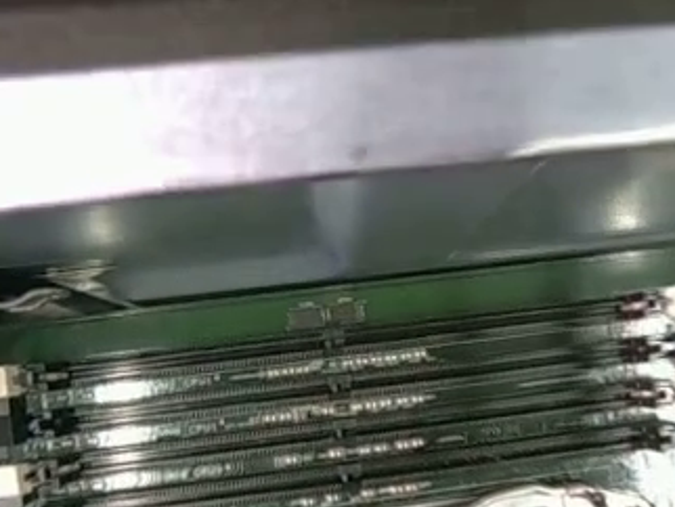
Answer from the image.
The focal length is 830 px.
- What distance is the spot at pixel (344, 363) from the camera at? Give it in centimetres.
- Estimated at 19.2 centimetres.
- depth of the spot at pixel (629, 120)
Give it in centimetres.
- The depth is 4.6 centimetres.
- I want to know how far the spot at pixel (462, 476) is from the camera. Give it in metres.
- Depth: 0.188 metres.
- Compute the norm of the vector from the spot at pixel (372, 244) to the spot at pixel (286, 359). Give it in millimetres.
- Straight line: 52 millimetres.
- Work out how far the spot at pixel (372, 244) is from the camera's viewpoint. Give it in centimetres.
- Roughly 15.1 centimetres from the viewpoint.
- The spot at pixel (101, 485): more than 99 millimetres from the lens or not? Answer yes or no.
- Yes
